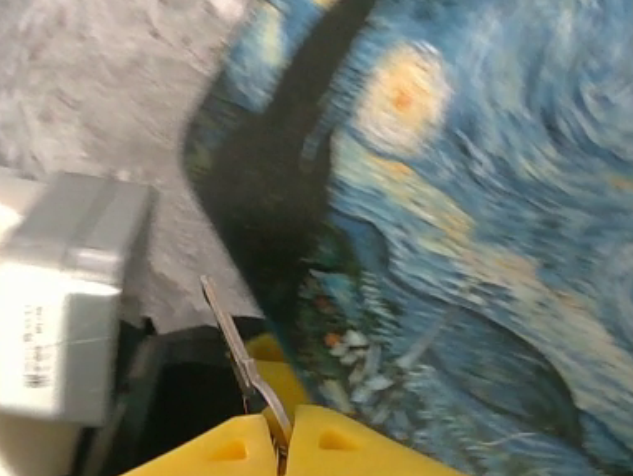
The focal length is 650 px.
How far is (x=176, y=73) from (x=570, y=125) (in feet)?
0.83

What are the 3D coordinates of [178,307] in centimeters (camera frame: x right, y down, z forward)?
(-6.5, 3.2, 30.2)

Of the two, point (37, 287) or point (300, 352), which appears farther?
point (300, 352)

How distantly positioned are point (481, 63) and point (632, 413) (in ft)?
0.21

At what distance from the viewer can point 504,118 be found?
4.52 inches

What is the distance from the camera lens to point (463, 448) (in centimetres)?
11.4

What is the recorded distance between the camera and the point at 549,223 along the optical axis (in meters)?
0.11

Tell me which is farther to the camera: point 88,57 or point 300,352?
point 88,57

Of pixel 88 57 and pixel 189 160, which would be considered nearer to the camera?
pixel 189 160

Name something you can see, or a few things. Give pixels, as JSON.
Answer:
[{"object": "key", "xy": [234, 339]}]

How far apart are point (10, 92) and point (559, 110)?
479 mm

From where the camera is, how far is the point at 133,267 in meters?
0.12

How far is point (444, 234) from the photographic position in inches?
4.67

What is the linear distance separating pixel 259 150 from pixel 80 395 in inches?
2.88

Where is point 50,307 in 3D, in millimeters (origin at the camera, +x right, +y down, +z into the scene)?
(-46, 12, 109)

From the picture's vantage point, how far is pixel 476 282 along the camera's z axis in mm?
114

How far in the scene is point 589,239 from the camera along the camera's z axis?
103 millimetres

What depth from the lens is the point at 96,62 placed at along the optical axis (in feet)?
1.26
